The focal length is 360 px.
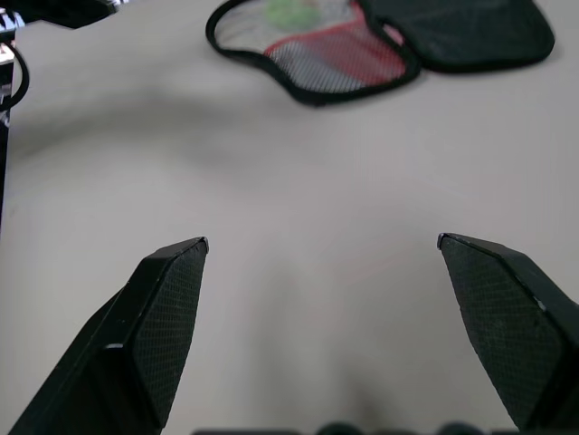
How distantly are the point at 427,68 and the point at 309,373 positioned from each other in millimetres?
263

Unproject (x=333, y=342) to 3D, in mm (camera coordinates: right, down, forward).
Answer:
(18, 50, 145)

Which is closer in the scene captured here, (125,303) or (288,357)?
(125,303)

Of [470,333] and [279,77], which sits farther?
[279,77]

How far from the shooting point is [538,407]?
2.51 inches

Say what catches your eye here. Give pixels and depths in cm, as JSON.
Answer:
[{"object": "open case", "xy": [363, 40], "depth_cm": 33.0}]

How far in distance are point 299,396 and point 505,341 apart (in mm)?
84

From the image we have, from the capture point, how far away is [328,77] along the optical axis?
29.4 centimetres

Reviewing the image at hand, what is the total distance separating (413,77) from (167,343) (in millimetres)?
280

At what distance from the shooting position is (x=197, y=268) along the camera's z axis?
9.6 centimetres

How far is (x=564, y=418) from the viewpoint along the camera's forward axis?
0.196 ft

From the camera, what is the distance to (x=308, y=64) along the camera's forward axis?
31.0cm

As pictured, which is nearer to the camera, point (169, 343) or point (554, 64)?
point (169, 343)

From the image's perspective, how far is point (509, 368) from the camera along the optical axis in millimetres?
71

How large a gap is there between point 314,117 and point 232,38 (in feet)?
0.578

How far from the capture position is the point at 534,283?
69 millimetres

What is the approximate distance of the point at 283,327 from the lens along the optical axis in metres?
0.149

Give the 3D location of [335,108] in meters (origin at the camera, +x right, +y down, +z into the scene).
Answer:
(0.035, -0.083, 0.268)
